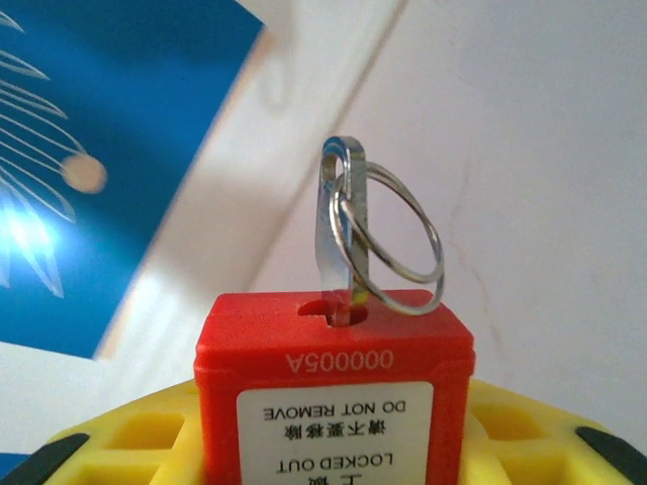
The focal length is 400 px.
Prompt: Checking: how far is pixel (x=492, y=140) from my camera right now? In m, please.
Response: It's roughly 0.293 m from the lens.

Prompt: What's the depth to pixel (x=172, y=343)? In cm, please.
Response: 47.8 cm or so.

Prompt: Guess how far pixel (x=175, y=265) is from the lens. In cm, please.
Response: Its depth is about 45.4 cm.

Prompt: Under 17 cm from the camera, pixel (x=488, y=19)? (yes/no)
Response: no

